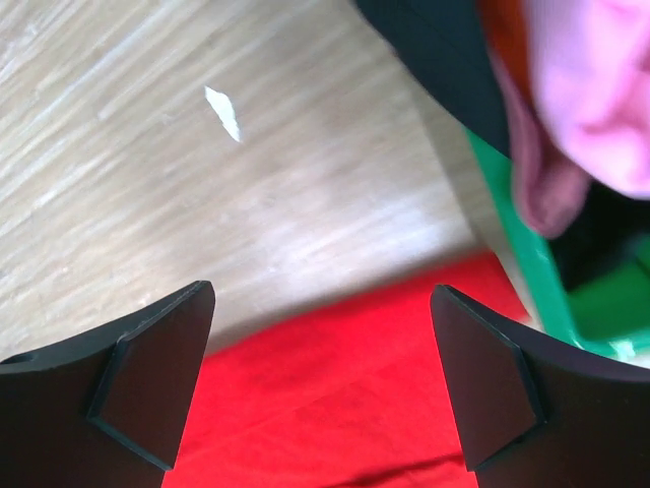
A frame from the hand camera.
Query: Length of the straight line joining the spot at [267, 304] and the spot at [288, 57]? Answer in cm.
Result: 14.7 cm
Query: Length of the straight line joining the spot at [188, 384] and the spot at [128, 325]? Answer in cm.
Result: 3.8 cm
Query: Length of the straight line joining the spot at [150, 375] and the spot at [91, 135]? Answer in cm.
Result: 18.4 cm
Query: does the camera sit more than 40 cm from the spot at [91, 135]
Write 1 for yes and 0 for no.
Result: 0
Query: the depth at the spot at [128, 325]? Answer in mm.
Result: 98 mm
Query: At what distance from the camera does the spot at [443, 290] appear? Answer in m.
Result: 0.139 m
